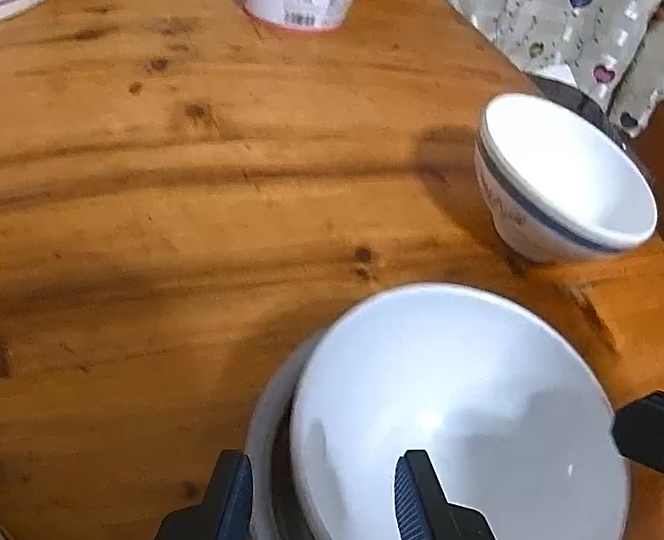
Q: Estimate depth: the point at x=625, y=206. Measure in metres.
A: 0.274 m
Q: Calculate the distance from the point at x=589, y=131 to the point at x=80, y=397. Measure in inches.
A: 12.2 in
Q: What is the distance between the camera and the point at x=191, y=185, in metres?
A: 0.263 m
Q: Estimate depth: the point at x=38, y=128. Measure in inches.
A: 10.6 in
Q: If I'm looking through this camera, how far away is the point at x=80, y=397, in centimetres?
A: 18.0 cm
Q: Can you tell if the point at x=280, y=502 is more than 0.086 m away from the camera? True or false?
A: true
